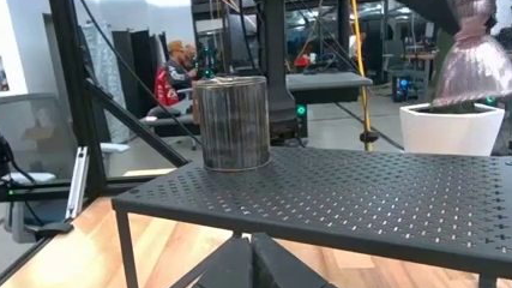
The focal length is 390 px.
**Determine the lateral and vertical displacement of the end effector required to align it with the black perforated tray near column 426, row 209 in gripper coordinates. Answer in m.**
right 0.138 and down 0.057

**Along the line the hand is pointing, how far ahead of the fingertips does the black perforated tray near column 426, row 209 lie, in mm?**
153

